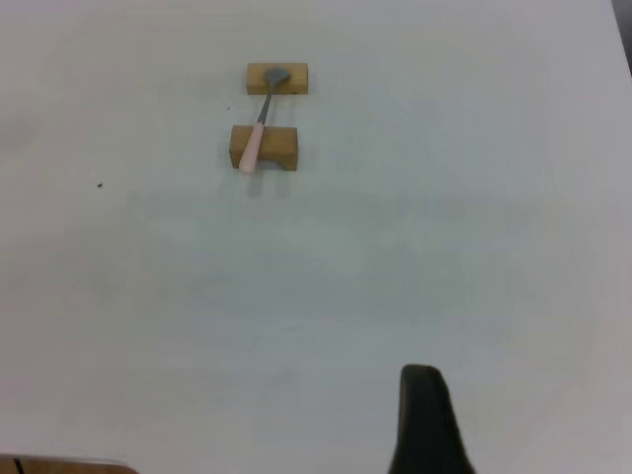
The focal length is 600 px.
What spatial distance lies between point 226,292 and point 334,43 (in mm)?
305

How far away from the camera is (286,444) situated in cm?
44.4

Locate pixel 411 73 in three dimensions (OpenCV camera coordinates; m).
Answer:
(0.104, -0.174, 0.622)

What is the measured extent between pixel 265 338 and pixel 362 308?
0.084 m

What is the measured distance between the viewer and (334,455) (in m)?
0.440

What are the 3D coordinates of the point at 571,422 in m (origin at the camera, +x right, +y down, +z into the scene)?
(0.195, 0.135, 0.453)

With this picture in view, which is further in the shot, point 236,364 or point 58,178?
point 58,178

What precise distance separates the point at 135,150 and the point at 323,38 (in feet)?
0.769

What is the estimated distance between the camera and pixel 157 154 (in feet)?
1.876

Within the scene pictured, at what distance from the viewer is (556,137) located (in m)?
0.582

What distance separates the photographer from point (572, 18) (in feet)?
2.172

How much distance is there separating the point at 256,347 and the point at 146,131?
246 mm

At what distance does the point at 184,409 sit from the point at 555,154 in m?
0.405

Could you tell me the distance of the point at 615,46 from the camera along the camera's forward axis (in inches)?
25.25

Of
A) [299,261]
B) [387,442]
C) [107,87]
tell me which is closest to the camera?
[387,442]

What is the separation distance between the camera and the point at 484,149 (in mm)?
575

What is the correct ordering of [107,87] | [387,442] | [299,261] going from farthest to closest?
1. [107,87]
2. [299,261]
3. [387,442]

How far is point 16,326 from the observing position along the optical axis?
488 millimetres

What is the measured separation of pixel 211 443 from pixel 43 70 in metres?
0.420

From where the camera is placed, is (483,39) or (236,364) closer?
(236,364)

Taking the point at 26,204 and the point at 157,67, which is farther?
the point at 157,67

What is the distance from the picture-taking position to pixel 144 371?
0.471m

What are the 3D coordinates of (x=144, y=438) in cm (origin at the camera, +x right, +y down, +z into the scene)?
(-12.2, 14.5, 44.6)
